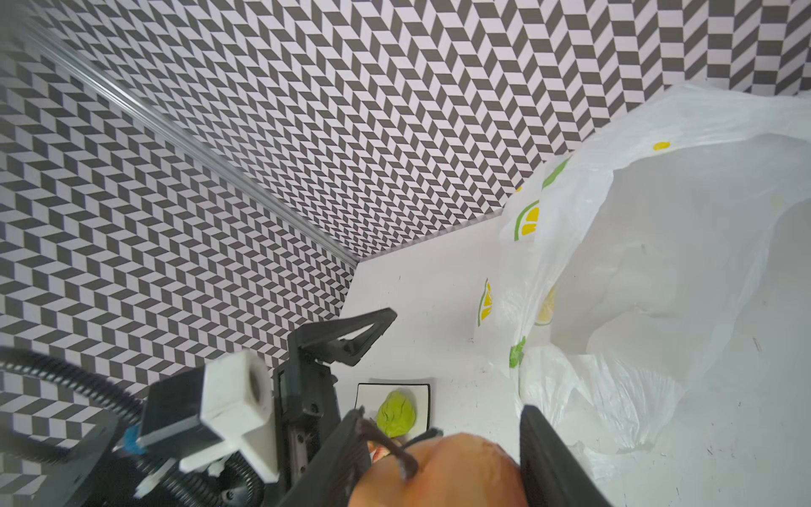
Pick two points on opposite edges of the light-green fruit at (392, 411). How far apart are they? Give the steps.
Actual size ≈ 6.4 cm
Opposite edges: (383, 402), (409, 429)
Size in the image = √((409 - 383)² + (429 - 402)²) = 37 px
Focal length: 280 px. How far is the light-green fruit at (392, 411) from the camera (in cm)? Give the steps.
Distance from the camera = focal length · actual size / size in the image = 280 · 6.4 / 37 = 48.4 cm
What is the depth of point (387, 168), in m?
0.621
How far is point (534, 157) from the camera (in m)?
0.540
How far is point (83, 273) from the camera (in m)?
0.563
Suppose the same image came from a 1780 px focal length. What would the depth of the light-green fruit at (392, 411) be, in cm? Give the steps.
Distance from the camera = focal length · actual size / size in the image = 1780 · 6.4 / 37 = 307.9 cm
